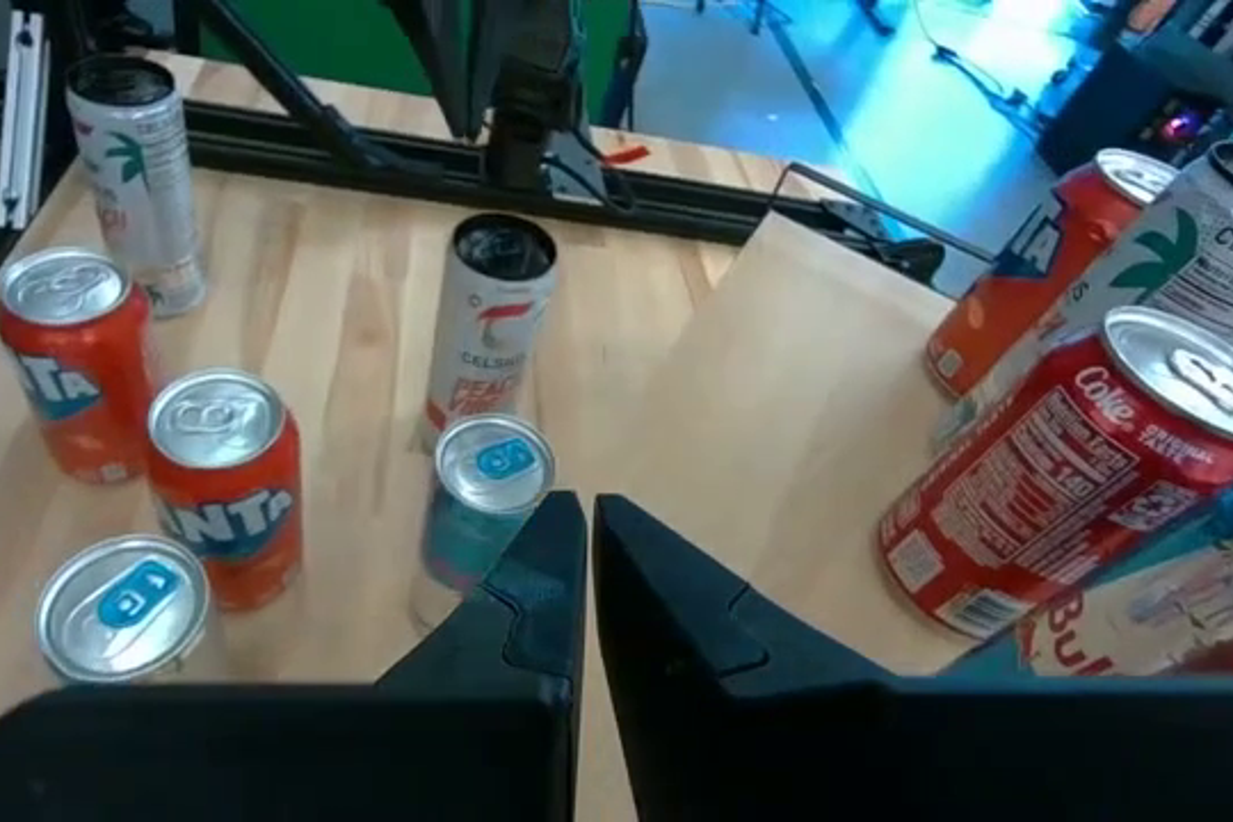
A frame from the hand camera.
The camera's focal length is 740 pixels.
direct distance the red can at (1126, 430)–the tall silver can at (122, 94)	47.0 centimetres
width of the tall silver can at (122, 94)	5.4 centimetres
the tall silver can at (122, 94) real-world length	15.8 centimetres
